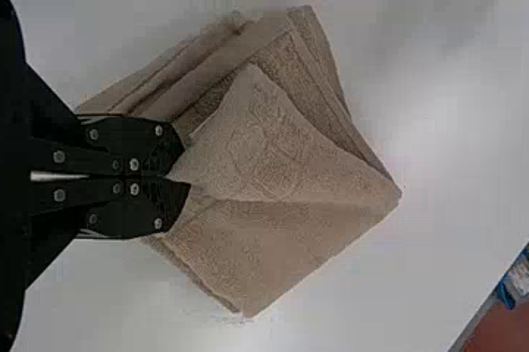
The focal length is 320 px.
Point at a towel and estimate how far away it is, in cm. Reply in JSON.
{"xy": [312, 213], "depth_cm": 27.1}
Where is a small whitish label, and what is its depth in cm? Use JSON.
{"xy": [525, 282], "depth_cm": 174.0}
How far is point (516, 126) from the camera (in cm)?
39.2
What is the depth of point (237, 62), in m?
0.236
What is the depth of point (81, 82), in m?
0.211
